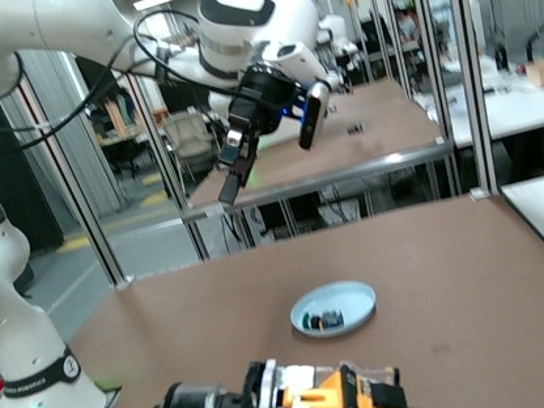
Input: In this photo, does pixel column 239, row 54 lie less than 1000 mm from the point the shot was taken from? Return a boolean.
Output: true
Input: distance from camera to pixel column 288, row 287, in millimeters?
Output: Somewhere near 1240 mm.
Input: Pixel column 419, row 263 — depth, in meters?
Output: Around 1.138 m.
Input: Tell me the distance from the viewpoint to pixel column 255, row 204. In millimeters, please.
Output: Close to 2129 mm.
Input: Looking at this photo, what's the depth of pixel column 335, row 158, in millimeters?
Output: Somewhere near 2288 mm.
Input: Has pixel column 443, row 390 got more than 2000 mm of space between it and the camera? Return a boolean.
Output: false
